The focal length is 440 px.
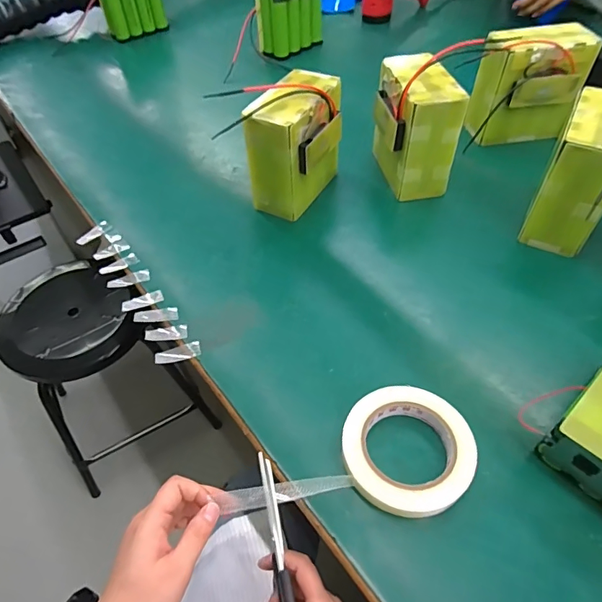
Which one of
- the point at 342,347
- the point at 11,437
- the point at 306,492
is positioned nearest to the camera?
the point at 306,492

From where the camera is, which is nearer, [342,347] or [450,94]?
[342,347]

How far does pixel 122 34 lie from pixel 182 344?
970 mm

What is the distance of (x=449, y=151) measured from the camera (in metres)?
0.615

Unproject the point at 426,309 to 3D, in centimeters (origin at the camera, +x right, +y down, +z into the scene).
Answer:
(14.9, 1.1, 53.6)

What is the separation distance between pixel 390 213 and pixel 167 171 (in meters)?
0.395

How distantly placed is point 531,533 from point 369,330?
243mm

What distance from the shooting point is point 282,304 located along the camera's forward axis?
1.787 ft

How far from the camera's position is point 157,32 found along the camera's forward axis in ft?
3.745

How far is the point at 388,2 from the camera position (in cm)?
108.9

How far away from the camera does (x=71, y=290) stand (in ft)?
3.135

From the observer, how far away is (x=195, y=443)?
119.4 cm

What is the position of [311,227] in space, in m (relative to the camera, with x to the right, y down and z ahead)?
(0.014, -0.104, 0.639)

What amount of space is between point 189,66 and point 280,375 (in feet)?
3.297

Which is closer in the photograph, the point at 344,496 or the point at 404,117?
the point at 344,496

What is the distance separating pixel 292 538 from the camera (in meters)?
0.549

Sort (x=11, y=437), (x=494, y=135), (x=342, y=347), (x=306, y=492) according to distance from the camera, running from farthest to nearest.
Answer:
(x=11, y=437), (x=494, y=135), (x=342, y=347), (x=306, y=492)

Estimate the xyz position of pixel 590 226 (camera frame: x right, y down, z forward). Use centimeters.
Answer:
(34.5, -8.8, 54.6)

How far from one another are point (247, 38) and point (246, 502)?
0.964m

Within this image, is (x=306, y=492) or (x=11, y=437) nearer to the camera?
(x=306, y=492)

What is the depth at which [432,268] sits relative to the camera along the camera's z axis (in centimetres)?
58.9

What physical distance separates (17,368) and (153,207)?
467 millimetres

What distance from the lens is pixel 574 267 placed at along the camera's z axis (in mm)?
575
